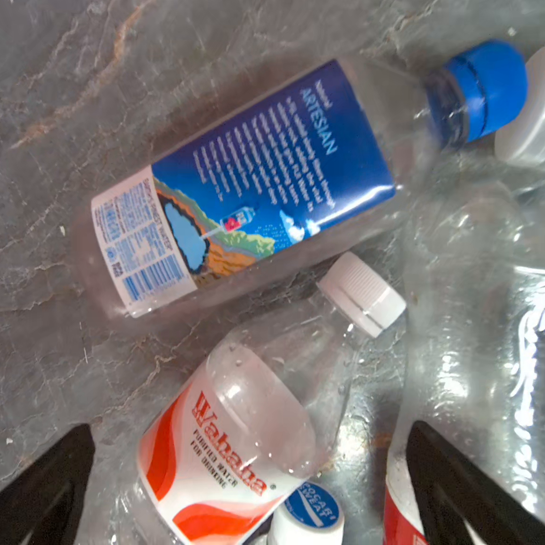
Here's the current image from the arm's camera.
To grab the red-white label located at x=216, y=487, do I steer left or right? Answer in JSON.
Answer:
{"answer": "left"}
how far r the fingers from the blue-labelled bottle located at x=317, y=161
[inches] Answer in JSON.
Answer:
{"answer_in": 3.3}
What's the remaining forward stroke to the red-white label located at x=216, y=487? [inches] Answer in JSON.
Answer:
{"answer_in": 0.4}
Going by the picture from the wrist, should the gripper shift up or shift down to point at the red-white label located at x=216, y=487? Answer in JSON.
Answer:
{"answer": "down"}
